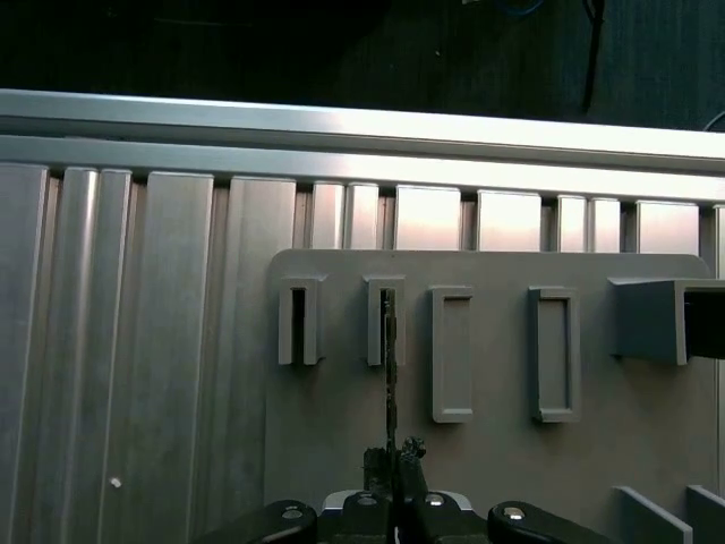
1. Does the spot at (406, 494) sit beyond the 0.3 m mark from the camera? (Y/N)
N.
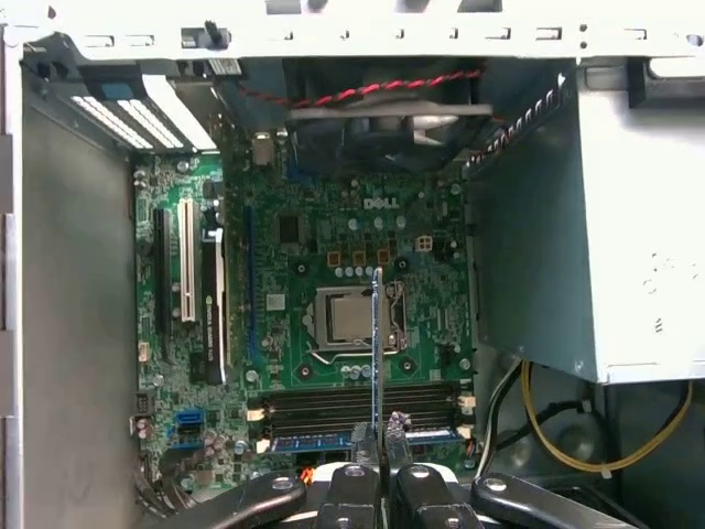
2. Does the spot at (89, 312) sit beyond the 0.13 m mark from the camera? (Y/N)
Y.
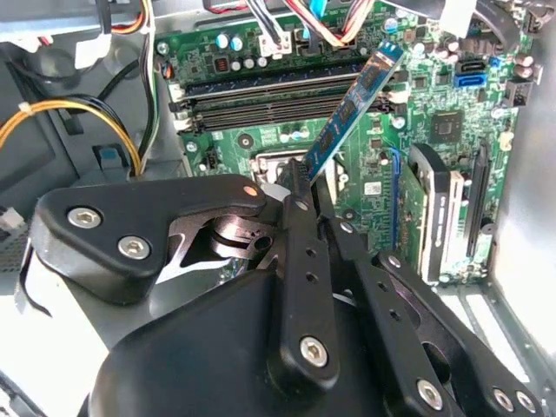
3. Does the spot at (150, 99) sit beyond the 0.1 m mark from the camera? (Y/N)
Y.
